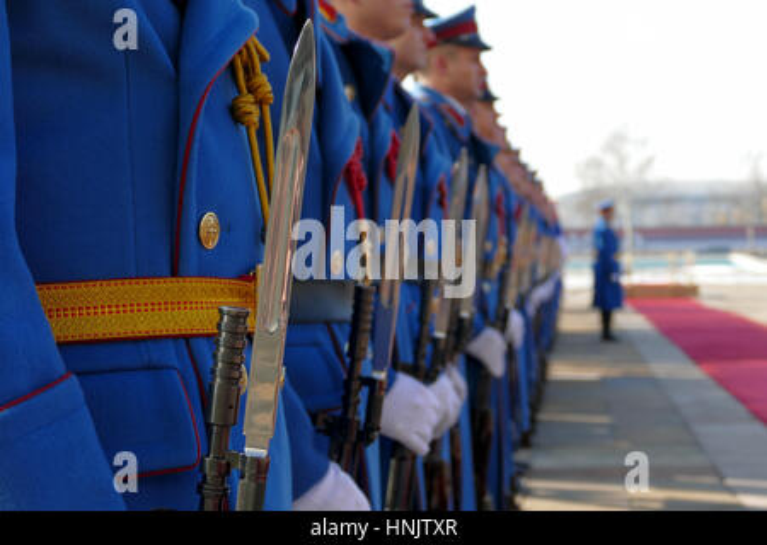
**Teleop here, how wide is the gold braided rope at pixel x=254, y=113 so I can set the jaws? In centimeters, please. Reply in plain English.**
It measures about 2.6 cm.

**How far from the rifle at pixel x=265, y=310 is the white glove at pixel x=409, y=414? In centimeters, please. Reply in plain English.**
approx 52.4 cm

**what is distance of the white glove at pixel x=409, y=414 to the camera
In centimeters, please. Reply in plain English.**
It's about 151.5 cm away.

